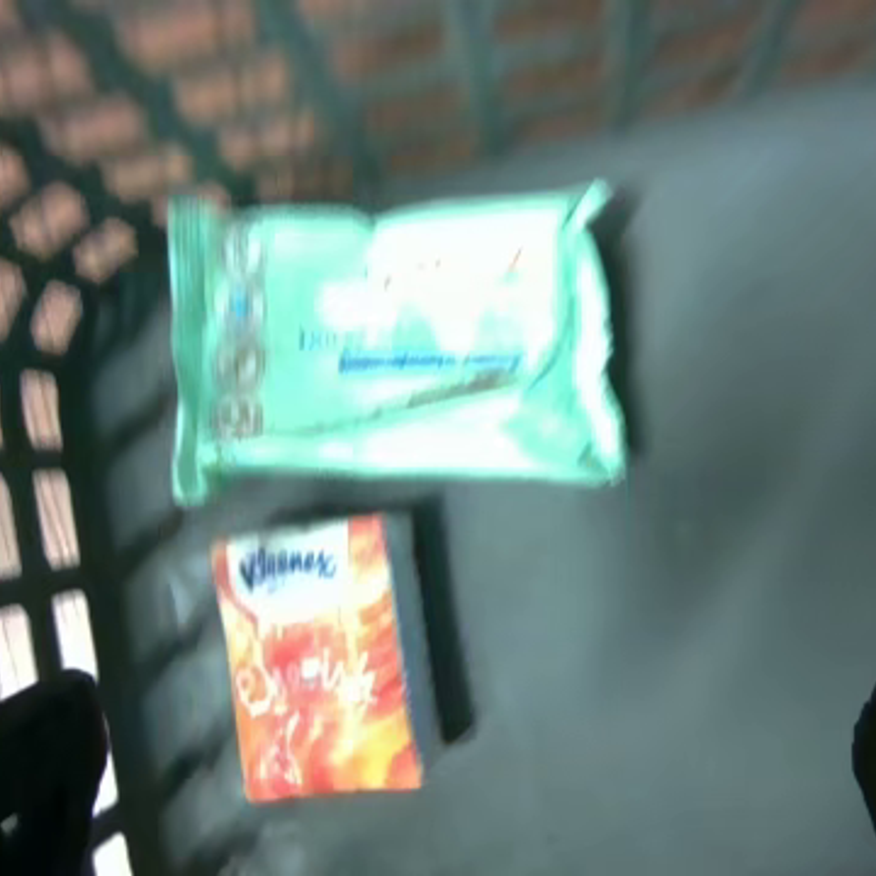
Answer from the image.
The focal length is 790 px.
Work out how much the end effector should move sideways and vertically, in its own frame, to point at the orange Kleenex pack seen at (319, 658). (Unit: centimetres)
You'd move 4.1 centimetres to the left and 7.4 centimetres down.
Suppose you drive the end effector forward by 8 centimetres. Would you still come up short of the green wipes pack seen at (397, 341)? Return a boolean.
True
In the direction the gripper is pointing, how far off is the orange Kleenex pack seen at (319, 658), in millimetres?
Roughly 94 millimetres.
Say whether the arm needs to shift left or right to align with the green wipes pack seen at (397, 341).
Confirmed: left.
